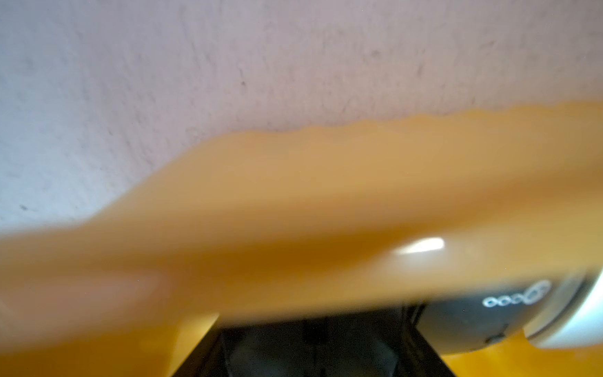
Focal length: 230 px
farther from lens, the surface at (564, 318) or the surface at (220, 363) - the surface at (564, 318)
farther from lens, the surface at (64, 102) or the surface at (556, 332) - the surface at (556, 332)
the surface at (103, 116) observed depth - 7.2 centimeters
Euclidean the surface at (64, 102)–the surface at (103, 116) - 1.0 centimeters
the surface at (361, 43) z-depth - 6.5 centimeters
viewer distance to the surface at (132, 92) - 6.9 centimeters
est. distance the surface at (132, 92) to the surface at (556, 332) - 19.1 centimeters
